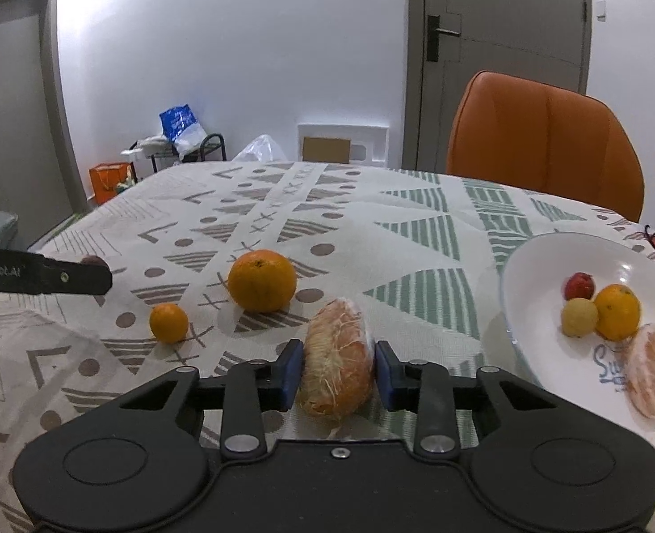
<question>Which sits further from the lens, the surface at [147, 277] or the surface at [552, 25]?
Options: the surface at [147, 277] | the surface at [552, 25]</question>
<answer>the surface at [552, 25]</answer>
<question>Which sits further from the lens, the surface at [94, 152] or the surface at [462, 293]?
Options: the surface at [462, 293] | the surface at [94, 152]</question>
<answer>the surface at [94, 152]</answer>
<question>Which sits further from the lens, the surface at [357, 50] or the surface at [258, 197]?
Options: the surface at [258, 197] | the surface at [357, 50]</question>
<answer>the surface at [357, 50]</answer>
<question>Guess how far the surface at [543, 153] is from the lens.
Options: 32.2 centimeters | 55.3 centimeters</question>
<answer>55.3 centimeters</answer>
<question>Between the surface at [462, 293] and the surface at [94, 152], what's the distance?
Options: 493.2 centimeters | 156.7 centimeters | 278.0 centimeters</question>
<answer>278.0 centimeters</answer>
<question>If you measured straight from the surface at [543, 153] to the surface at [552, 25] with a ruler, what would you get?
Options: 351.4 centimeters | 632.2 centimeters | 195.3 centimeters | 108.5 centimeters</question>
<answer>108.5 centimeters</answer>
